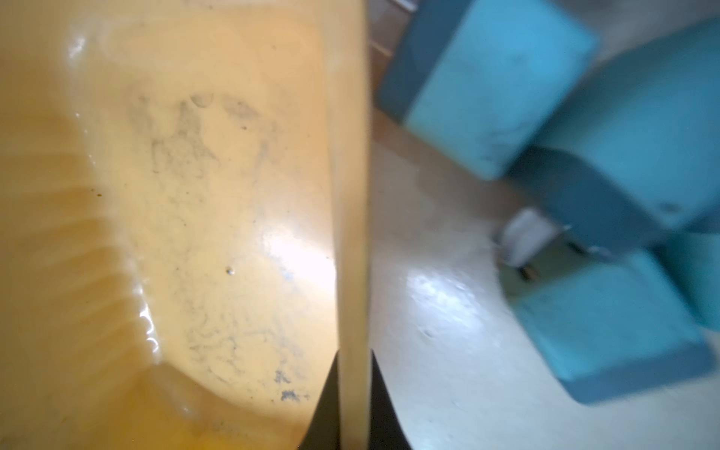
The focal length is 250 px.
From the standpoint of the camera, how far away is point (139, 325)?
0.508 ft

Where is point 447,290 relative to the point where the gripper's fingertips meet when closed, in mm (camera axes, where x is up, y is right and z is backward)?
(21, 43, -25)

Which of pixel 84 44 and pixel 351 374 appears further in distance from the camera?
pixel 84 44

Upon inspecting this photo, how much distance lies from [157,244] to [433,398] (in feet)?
0.570

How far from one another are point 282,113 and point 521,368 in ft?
0.508

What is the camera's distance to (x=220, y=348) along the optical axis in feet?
0.500

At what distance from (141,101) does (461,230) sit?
6.21 inches

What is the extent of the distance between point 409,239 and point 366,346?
0.059m

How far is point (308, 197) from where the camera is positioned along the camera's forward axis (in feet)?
0.377

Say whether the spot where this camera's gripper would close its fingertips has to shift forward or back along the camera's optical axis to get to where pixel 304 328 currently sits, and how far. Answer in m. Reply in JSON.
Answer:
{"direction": "forward", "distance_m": 0.043}

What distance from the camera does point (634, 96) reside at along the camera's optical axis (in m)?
0.053

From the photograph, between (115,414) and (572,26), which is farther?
(115,414)

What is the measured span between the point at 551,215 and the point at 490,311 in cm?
6.9

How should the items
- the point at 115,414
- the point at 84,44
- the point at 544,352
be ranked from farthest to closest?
the point at 115,414
the point at 84,44
the point at 544,352

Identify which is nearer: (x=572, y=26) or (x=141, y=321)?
(x=572, y=26)

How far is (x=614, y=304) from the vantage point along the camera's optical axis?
0.076 m

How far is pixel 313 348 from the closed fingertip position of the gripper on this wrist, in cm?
5.3

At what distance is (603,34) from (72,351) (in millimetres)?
259

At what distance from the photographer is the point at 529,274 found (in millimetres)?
89

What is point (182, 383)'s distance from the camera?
16.3 cm

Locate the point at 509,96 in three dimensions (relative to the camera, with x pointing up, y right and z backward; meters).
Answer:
(0.032, 0.041, -0.068)

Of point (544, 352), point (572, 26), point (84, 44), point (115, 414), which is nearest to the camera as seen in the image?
point (572, 26)

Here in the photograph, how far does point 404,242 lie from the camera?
0.119 m

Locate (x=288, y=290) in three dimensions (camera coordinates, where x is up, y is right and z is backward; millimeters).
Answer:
(-33, -36, -134)

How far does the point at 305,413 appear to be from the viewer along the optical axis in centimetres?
14.8

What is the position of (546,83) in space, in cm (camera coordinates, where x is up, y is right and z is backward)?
(3.4, 4.9, -6.5)

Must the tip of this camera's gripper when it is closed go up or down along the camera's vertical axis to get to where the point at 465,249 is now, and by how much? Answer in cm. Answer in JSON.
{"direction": "up", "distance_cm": 4.0}
